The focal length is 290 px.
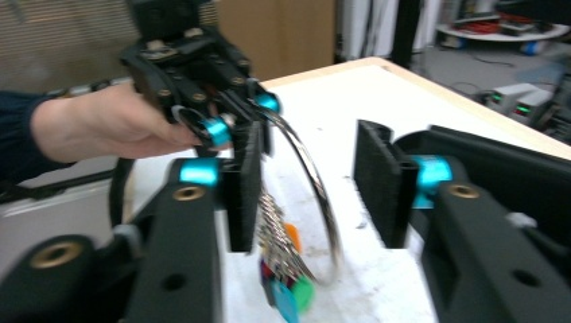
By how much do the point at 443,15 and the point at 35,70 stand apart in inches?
127.04

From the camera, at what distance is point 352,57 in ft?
6.818

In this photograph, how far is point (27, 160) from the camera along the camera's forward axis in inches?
11.02

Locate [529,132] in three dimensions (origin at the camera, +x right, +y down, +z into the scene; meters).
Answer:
(0.364, -0.044, 0.430)

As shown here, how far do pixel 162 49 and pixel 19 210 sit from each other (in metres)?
1.696

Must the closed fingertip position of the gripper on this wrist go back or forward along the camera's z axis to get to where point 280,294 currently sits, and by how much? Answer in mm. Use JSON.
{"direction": "forward", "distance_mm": 85}

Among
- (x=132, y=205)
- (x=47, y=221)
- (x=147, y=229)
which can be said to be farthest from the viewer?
(x=47, y=221)

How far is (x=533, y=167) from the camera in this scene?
227mm

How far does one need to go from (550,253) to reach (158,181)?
40.1 centimetres

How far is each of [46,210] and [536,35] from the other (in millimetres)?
3596

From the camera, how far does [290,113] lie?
1.683 ft

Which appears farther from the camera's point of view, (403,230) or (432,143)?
(432,143)

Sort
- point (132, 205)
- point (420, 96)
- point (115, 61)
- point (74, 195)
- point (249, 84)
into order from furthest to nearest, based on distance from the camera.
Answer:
point (115, 61)
point (74, 195)
point (420, 96)
point (132, 205)
point (249, 84)

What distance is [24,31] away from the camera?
157.4 cm

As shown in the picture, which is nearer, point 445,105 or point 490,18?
point 445,105

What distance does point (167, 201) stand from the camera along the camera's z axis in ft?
0.242

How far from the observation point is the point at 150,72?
0.184 metres

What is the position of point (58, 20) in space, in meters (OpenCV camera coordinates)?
(-1.252, -0.782, 1.604)

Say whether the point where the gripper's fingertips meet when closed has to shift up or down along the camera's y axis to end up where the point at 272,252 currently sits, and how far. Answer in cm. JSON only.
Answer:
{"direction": "down", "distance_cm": 5.1}

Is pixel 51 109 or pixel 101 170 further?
pixel 101 170

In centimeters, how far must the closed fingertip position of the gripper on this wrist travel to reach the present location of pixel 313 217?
21.6

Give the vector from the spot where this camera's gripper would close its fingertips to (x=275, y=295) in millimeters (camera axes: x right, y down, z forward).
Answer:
(-16, 87, 95)

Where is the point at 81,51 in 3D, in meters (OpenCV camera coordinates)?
(-1.198, -0.651, 1.707)

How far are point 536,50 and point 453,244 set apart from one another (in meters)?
3.287

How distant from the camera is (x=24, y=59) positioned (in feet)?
5.366

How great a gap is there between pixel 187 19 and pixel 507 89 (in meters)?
1.950

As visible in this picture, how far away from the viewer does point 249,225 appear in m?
0.097
